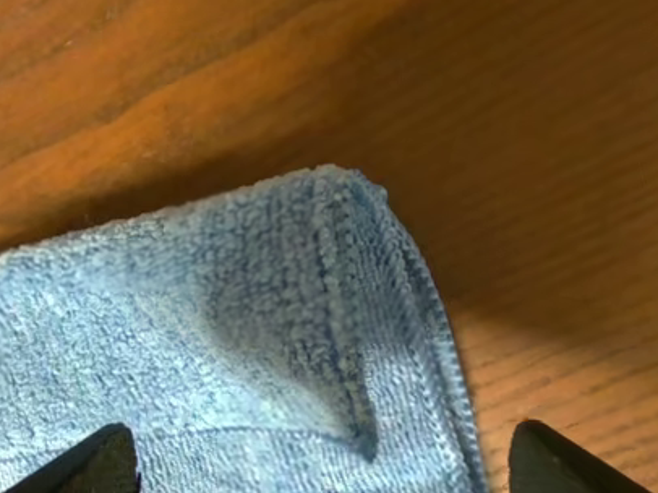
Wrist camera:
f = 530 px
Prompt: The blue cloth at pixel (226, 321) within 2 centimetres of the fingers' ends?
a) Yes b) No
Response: b

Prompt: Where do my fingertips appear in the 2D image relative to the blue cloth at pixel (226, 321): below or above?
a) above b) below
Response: b

